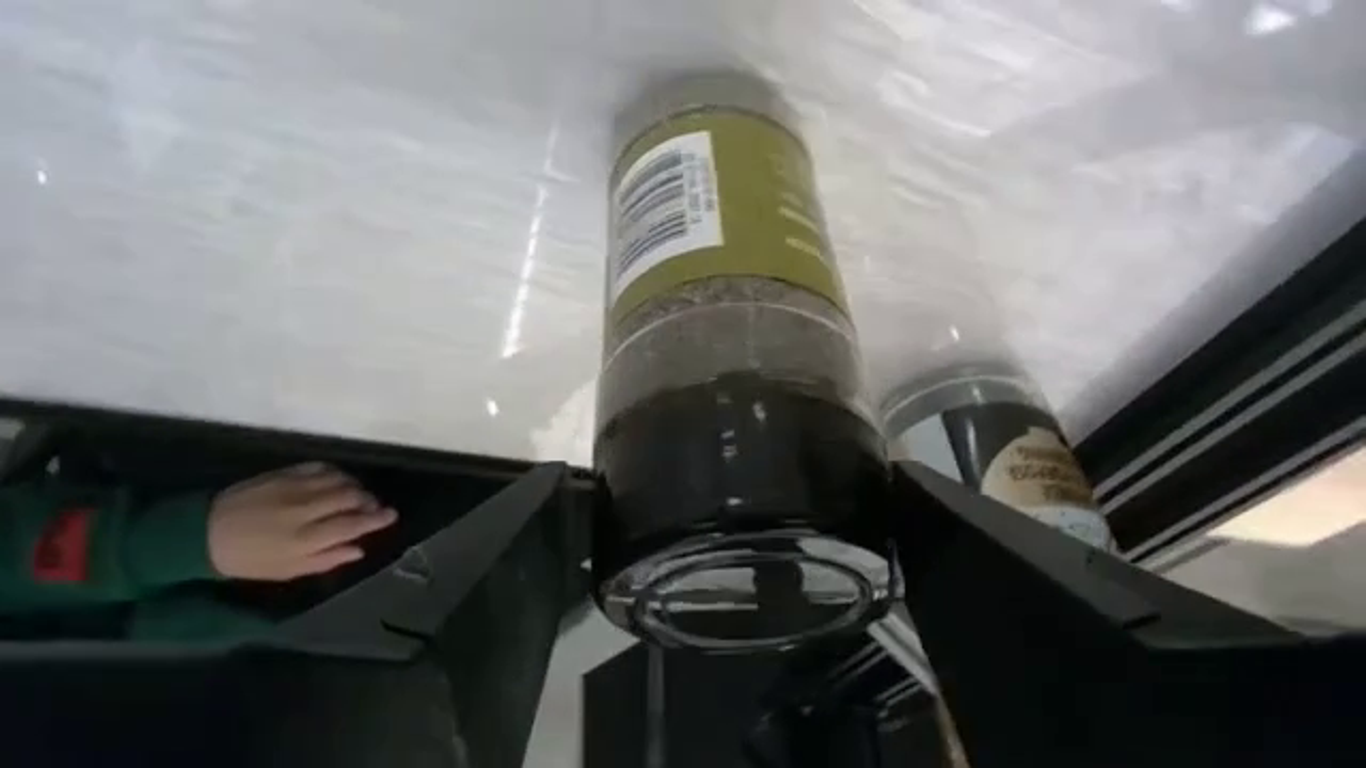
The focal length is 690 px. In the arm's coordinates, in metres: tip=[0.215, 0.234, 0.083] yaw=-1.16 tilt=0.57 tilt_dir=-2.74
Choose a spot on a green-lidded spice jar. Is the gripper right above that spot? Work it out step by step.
Green-lidded spice jar: at (741, 551)
Spot straight below the gripper: (748, 499)
Error right in the picture: about -0.003 m
Error up in the picture: about 0.015 m (measured in the arm's xy plane; from this camera angle, the point appears below the landing spot)
Picture right, in the arm's axes = (cos(yaw), sin(yaw)) = (cos(-1.16), sin(-1.16)) = (0.399, -0.917)
Picture up, in the arm's axes = (-sin(yaw), cos(yaw)) = (0.917, 0.399)
Move = error right * picture right + error up * picture up = -0.003 * (0.399, -0.917) + 0.015 * (0.917, 0.399) = (0.013, 0.009) m
Target = tip + move = (0.215, 0.234) + (0.013, 0.009) = (0.228, 0.243) m
Length of the move = sqrt(0.013^2 + 0.009^2) = 0.016 m
Lined up (within 0.02 m)? 0.016 < 0.02, so yes
